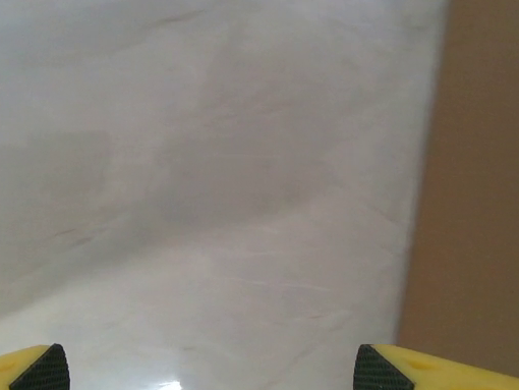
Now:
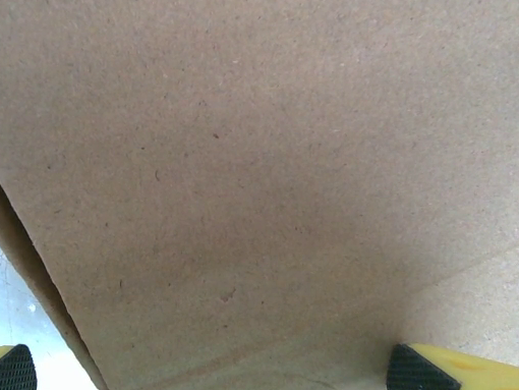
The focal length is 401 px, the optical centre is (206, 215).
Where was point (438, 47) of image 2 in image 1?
out of view
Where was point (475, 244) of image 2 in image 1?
out of view
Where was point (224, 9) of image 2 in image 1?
out of view
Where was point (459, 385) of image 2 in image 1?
on the gripper
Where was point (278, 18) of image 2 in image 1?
out of view
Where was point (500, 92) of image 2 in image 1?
out of view
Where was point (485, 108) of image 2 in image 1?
out of view
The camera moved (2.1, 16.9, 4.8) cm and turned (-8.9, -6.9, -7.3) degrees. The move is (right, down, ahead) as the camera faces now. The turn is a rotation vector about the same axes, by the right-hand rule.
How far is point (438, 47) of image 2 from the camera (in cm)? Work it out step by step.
Match in image 1: out of view, so can't triangulate
Depth: about 6.9 cm
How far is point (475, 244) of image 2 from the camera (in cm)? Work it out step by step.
Match in image 1: out of view, so can't triangulate
Depth: about 8.9 cm
